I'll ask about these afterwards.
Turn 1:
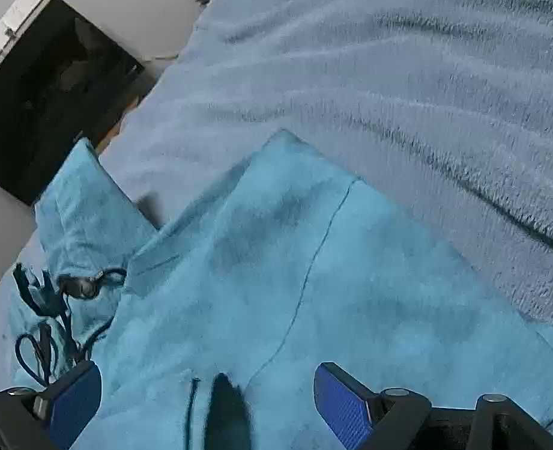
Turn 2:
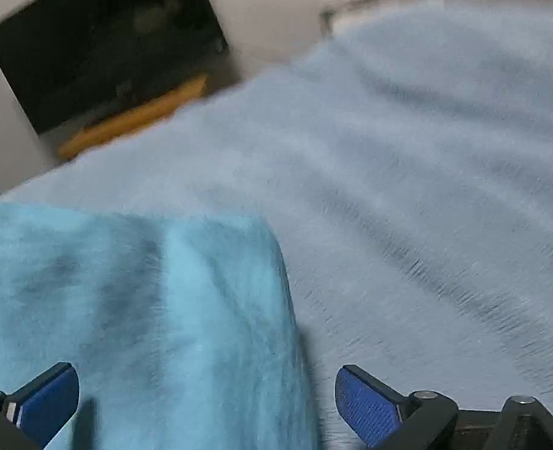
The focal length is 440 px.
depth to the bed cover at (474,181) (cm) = 33.8
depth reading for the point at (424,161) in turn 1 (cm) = 27.3
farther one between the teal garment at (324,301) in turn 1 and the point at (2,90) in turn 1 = point at (2,90) in turn 1
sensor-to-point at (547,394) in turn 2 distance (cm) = 19.0
